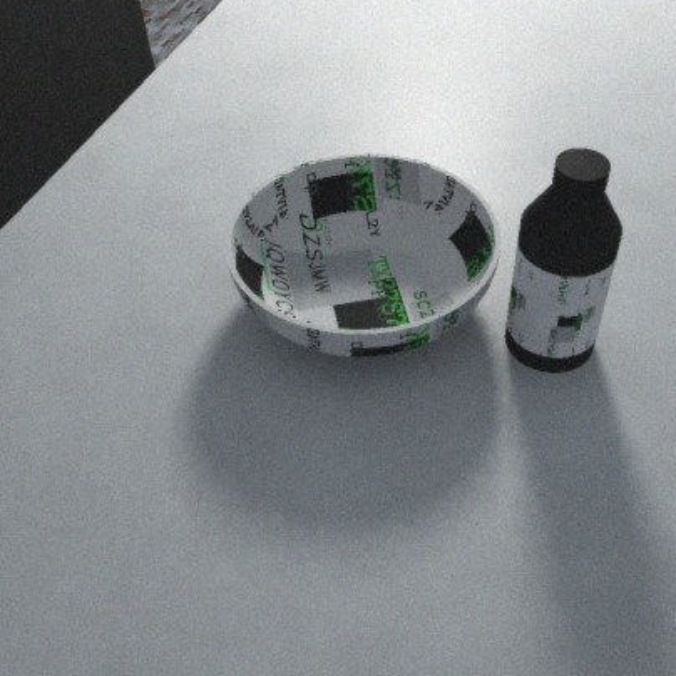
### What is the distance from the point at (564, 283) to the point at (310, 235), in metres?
0.211

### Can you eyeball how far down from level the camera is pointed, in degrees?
47

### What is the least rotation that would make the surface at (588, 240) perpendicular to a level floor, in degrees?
30

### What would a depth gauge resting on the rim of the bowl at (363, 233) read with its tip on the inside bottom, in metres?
0.052

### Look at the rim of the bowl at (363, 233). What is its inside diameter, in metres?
0.172

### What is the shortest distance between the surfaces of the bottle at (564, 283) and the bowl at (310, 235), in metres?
0.012

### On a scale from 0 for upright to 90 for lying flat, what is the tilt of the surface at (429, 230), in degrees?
49

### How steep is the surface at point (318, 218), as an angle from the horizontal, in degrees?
44

